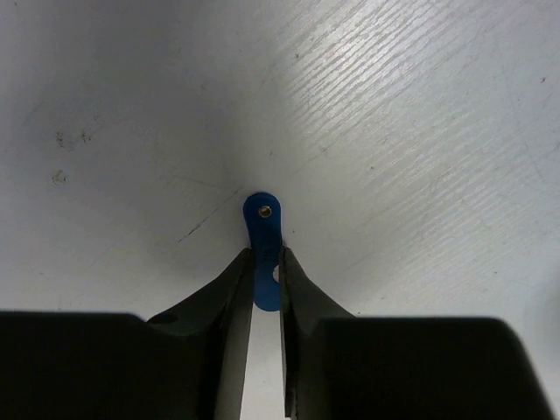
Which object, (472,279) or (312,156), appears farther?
(472,279)

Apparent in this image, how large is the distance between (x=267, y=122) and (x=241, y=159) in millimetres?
17

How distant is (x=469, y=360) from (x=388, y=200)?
11.4 cm

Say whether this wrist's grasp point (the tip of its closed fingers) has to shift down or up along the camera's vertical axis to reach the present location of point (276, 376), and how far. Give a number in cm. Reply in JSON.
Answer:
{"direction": "down", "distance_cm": 7.8}

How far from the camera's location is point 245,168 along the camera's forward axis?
0.129 meters

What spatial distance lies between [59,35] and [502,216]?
7.03 inches

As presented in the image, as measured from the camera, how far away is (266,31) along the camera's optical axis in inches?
4.14

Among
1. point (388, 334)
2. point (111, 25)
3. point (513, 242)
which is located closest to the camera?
point (388, 334)

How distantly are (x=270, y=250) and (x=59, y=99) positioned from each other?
3.72 inches

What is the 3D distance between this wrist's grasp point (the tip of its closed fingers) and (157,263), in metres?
0.048

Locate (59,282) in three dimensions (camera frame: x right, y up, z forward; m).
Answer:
(-0.099, -0.030, 0.153)

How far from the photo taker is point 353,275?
16.1cm

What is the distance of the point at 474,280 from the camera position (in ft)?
0.550

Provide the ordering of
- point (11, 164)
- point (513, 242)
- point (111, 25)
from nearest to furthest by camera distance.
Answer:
point (111, 25)
point (11, 164)
point (513, 242)

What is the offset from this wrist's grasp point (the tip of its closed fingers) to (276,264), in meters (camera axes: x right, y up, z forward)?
(0.004, -0.005, 0.003)

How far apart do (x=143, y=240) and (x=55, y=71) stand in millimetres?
68

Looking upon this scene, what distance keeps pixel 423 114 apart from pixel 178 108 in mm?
86

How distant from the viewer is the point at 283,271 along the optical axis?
0.111 metres

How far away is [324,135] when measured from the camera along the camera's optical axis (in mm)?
124

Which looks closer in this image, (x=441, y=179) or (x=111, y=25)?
(x=111, y=25)

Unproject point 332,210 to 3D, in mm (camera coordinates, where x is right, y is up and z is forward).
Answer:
(22, 2, 141)

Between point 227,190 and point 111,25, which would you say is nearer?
point 111,25

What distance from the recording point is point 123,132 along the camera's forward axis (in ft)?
0.390

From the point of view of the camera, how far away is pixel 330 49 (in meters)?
0.109

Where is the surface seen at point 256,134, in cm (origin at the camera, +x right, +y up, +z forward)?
(-0.8, 2.9, 12.2)

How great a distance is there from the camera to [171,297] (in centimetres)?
16.2

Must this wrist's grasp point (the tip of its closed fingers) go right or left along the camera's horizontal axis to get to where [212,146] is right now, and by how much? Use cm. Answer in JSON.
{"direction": "left", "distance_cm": 1.8}
